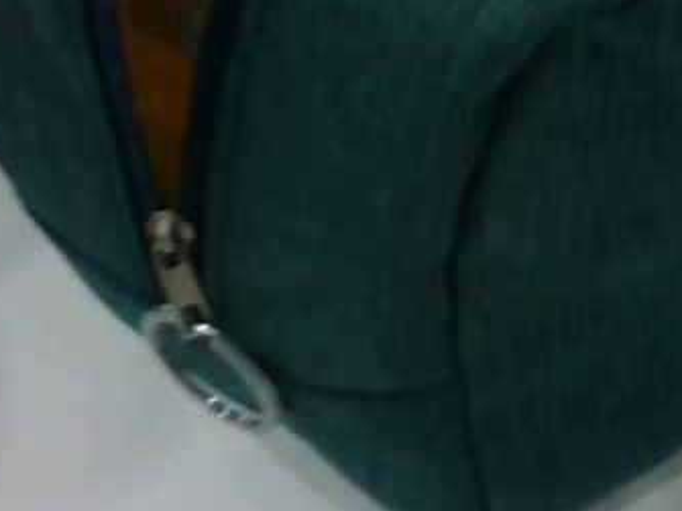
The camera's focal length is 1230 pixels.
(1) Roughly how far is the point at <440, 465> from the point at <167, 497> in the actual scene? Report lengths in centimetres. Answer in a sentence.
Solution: Between the point at <440, 465> and the point at <167, 497>, the distance is 9.4 centimetres.
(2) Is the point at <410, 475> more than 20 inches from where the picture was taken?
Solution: No
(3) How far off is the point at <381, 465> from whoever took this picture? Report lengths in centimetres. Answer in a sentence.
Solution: Measured from the camera, the point at <381, 465> is 25.2 centimetres away.
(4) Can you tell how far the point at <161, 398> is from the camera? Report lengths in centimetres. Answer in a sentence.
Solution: The point at <161, 398> has a depth from the camera of 32.7 centimetres.
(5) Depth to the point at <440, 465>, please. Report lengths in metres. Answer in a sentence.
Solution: Looking through the camera, the point at <440, 465> is about 0.244 metres away.
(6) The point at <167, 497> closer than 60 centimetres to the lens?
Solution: Yes
